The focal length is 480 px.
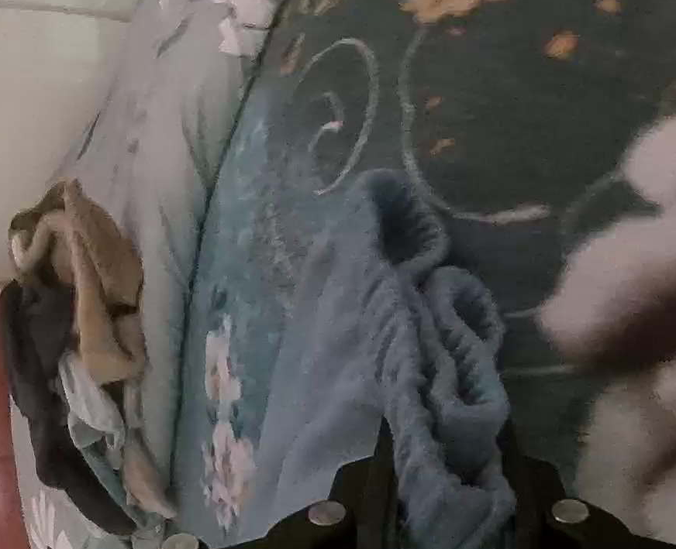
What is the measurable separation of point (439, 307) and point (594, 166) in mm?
56

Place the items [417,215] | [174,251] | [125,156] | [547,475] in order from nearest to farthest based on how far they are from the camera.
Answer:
[547,475], [417,215], [174,251], [125,156]

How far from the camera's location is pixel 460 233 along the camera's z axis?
146 millimetres

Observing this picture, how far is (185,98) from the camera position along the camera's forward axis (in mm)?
340

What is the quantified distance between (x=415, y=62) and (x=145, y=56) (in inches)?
26.62

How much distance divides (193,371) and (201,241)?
0.400 ft

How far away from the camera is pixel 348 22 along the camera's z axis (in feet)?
0.699

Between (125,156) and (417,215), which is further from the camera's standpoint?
(125,156)

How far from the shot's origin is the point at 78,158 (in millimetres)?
1268

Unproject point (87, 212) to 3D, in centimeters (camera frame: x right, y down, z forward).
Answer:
(-23.8, -5.9, 40.0)

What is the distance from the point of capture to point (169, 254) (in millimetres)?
383

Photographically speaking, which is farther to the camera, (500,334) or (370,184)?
(370,184)

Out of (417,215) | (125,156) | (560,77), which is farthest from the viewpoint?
(125,156)

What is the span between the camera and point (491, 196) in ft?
0.445

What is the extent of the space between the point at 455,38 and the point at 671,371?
5.10 inches

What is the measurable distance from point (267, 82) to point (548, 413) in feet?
0.865

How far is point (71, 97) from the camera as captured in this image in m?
1.327

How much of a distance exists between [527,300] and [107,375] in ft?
1.405

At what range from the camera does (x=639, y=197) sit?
0.095 m

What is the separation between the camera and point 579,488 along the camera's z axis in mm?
104

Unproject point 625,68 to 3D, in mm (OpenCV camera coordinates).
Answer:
(70, -55, 96)

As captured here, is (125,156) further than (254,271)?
Yes

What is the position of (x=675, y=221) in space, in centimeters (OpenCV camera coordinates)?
(7.5, -1.3, 8.7)
